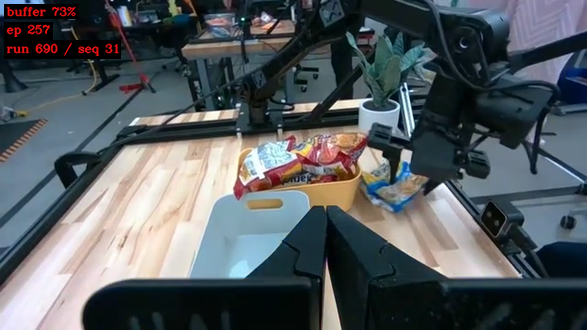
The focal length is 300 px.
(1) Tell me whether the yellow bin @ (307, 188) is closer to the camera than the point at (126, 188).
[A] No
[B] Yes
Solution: B
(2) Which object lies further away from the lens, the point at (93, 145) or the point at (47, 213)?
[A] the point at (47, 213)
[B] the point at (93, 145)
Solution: B
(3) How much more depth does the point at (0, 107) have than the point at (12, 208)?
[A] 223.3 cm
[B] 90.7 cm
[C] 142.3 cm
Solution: C
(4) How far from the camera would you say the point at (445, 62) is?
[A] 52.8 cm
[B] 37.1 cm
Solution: B
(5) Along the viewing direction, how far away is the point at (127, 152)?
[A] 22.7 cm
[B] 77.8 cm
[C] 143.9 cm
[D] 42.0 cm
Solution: B
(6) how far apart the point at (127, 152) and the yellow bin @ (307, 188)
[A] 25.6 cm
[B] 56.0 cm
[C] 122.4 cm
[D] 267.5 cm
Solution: B
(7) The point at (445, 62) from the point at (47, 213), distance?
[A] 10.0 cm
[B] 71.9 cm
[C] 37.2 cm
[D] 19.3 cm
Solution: B
